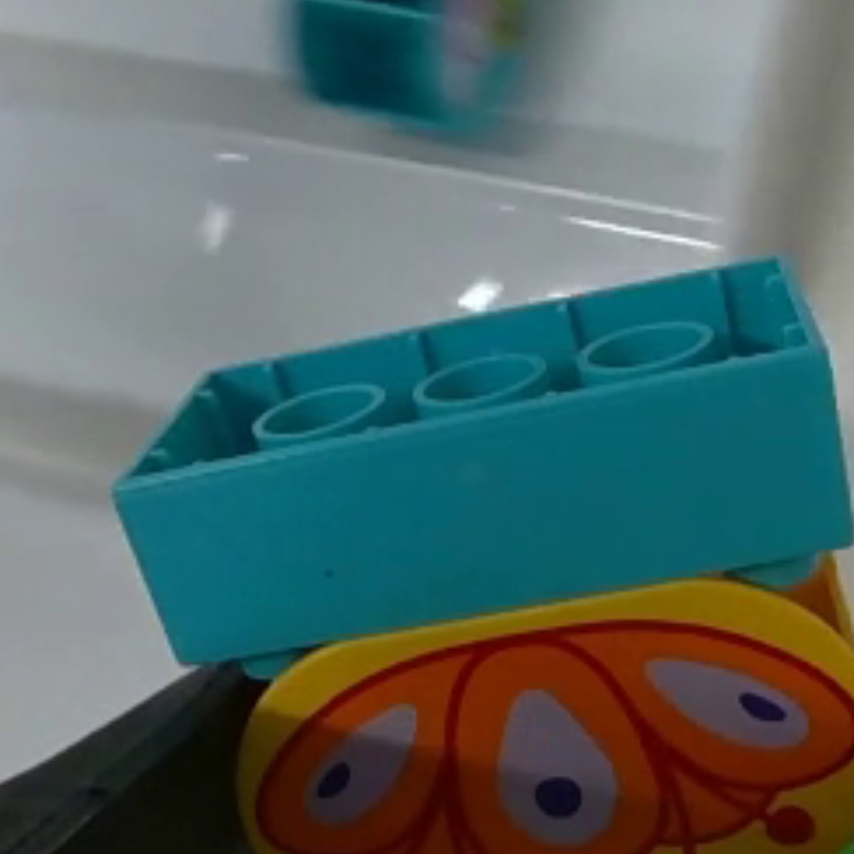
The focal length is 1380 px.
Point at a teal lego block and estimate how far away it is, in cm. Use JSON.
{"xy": [628, 435], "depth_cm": 11.6}
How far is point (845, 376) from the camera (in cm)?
27.3
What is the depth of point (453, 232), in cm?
29.1
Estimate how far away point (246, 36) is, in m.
0.301
